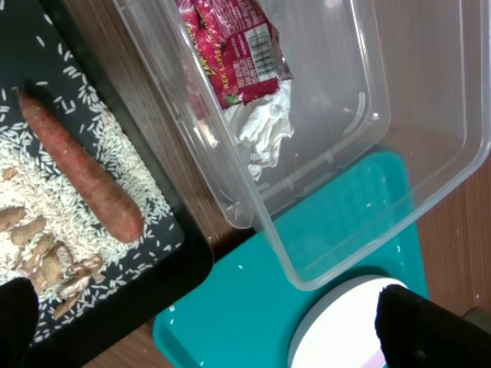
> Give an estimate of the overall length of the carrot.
12.5 centimeters
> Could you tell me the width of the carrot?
2.0 centimeters
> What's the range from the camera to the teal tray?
36.6 centimeters
